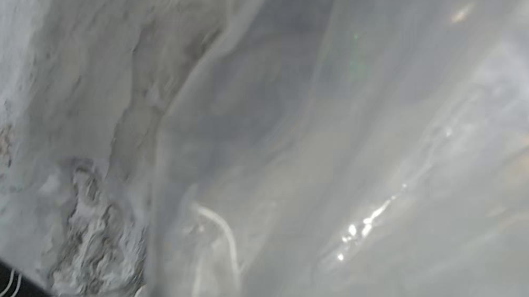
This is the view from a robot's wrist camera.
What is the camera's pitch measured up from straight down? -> 24 deg
